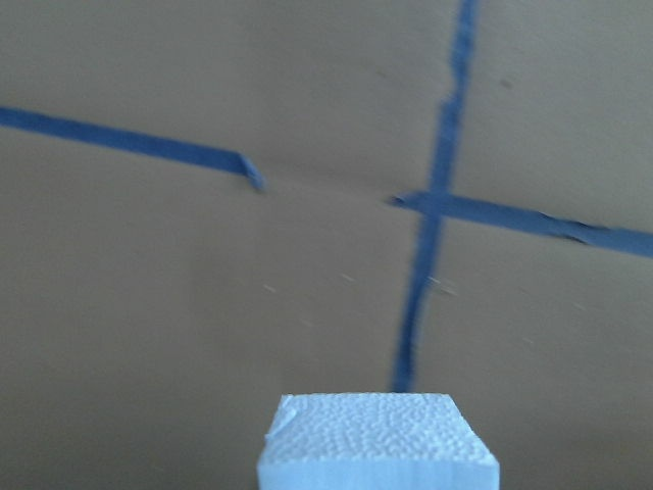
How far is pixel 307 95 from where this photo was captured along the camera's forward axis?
8.55 inches

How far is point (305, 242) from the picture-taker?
214 mm

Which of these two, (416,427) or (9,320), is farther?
(9,320)

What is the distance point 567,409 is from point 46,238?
250 mm

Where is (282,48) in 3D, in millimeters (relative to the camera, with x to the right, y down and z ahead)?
(-21, -91, 219)

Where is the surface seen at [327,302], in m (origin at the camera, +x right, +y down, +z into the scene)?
(0.000, 0.027, 0.211)

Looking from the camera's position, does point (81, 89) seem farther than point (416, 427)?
Yes

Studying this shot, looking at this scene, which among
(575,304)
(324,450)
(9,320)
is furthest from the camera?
(9,320)

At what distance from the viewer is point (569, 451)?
0.198m

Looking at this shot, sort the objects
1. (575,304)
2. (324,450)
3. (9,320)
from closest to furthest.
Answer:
(324,450), (575,304), (9,320)

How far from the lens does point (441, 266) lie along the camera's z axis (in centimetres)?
20.7

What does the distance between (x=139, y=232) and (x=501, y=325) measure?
0.557 ft

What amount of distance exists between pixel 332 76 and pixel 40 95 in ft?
0.474

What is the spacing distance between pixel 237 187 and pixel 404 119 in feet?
0.269

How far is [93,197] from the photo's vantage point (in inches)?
8.90

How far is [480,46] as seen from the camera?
0.688 feet

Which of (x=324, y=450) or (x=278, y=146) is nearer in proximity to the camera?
(x=324, y=450)

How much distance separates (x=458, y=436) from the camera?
0.087 m

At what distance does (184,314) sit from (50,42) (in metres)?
0.151

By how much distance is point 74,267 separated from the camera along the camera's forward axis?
0.225 m

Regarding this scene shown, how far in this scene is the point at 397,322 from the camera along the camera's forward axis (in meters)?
0.208

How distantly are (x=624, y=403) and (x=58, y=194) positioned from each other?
0.272m

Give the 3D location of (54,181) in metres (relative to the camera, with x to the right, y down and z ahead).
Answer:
(-0.133, -0.030, 0.229)
